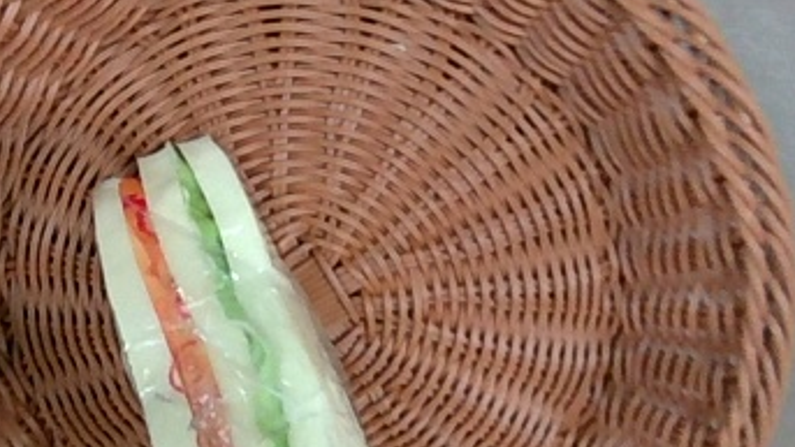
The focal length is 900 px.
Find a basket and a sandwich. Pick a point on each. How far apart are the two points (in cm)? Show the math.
Basket: at (585, 135), depth ≈ 29.6 cm
Sandwich: at (237, 401), depth ≈ 23.8 cm
Difference in the image plane ≈ 13.7 cm
Depth difference = 29.6 - 23.8 = 5.8 cm
Straight-line distance = √(difference in the image plane² + depth difference²) = √(13.7² + 5.8²) = 14.9 cm
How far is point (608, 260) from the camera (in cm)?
30.4
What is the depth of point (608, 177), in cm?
29.6
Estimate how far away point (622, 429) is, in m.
0.305
